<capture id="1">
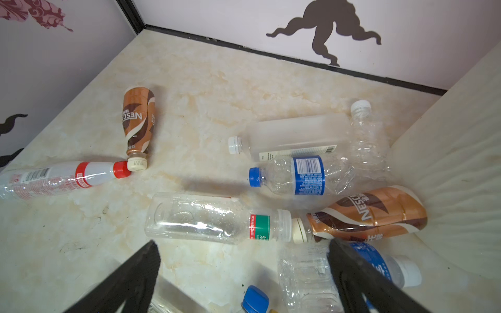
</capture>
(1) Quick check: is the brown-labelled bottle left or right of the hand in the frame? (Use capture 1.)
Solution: Right.
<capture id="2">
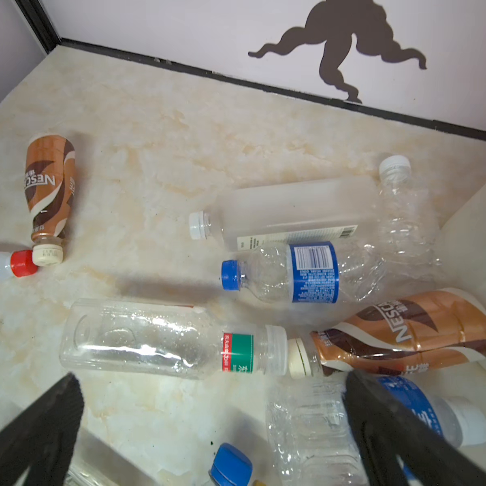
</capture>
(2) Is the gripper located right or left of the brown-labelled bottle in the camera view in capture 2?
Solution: Left.
